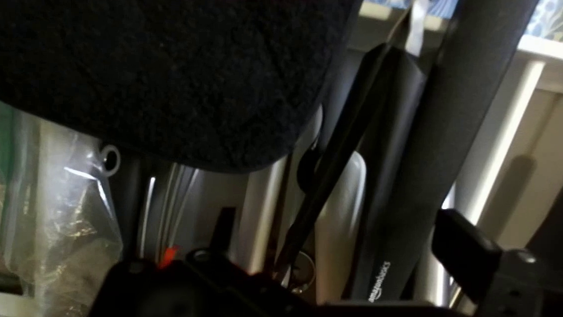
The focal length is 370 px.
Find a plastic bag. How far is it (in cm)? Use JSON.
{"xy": [79, 245], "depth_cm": 18.9}
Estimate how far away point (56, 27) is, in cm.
13.1
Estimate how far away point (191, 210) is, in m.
0.223
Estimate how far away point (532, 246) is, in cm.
19.1
